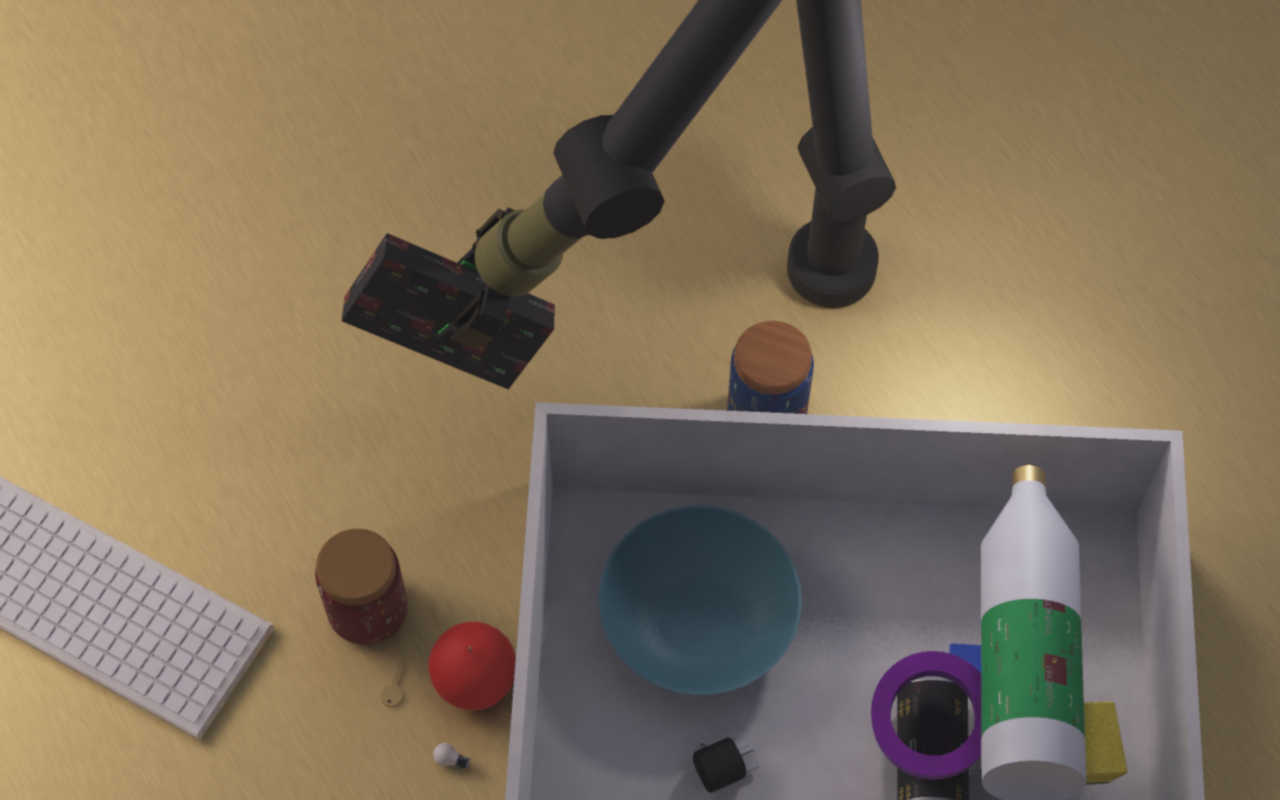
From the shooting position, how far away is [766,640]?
224.5 centimetres

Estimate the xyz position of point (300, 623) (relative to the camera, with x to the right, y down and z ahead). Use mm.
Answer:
(-328, 216, 2275)

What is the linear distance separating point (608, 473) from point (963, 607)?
14.49 inches

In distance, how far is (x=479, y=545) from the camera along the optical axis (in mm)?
2312

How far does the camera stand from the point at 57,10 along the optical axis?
2.599 m

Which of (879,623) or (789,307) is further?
(789,307)

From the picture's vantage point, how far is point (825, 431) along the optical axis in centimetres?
219.3

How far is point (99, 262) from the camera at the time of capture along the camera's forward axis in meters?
2.456

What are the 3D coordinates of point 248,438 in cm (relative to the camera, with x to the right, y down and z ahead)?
(-39.3, 3.9, 236.4)

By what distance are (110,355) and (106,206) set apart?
17.9cm

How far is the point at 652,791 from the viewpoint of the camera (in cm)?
219.7

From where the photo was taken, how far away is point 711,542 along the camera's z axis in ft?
7.507

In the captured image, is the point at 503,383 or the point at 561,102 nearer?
the point at 503,383

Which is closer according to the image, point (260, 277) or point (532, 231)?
point (532, 231)

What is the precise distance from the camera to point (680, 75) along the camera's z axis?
190.8 centimetres

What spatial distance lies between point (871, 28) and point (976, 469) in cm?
58.7

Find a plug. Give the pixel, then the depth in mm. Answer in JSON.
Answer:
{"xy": [723, 763], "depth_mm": 2171}

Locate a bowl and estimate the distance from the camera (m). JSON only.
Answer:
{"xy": [700, 600], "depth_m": 2.279}

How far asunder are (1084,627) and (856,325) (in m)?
0.391
